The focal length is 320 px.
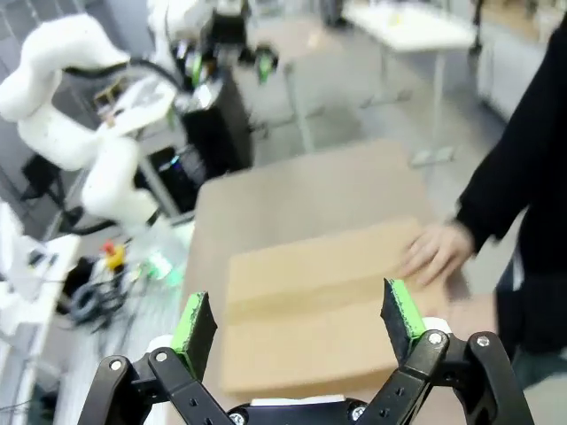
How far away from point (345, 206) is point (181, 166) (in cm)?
161.2

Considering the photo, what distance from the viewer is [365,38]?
4053 mm

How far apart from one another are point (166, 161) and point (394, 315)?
2115mm

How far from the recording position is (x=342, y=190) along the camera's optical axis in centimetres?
78.4

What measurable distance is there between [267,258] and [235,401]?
0.263m

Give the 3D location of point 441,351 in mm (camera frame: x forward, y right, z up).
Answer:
(84, 48, -40)

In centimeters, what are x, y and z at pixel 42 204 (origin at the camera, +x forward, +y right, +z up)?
(283.6, -262.0, 17.9)

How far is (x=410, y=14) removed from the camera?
1.804 m

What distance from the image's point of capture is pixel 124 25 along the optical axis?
4359 millimetres

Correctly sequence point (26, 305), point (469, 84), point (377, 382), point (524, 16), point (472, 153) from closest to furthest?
point (377, 382) < point (26, 305) < point (524, 16) < point (472, 153) < point (469, 84)

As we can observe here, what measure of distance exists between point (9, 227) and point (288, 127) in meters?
2.313

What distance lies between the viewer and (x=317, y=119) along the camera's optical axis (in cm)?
269.0

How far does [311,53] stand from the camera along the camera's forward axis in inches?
65.40

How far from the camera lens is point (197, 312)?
0.121 metres

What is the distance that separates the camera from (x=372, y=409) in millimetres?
68

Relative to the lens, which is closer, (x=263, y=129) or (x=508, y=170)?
(x=508, y=170)

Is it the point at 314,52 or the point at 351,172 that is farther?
the point at 314,52

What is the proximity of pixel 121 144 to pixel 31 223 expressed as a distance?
3.009 metres

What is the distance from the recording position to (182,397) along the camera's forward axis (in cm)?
7.8

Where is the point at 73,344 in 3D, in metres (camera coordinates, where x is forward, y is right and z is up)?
(0.809, -0.659, -0.389)

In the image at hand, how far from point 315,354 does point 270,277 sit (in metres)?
0.160

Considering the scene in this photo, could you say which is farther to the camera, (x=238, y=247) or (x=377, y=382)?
(x=238, y=247)

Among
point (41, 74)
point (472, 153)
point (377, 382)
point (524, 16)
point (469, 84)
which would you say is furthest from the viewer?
point (469, 84)
